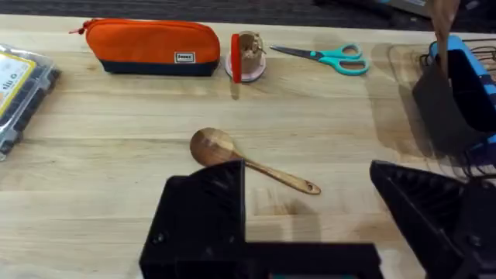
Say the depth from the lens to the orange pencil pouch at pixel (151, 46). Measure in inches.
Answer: 19.7
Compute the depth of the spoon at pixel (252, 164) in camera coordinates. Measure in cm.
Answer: 49.8
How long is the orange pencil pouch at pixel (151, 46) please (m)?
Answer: 0.232
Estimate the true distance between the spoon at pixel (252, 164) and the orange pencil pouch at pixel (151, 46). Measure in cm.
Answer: 27.4
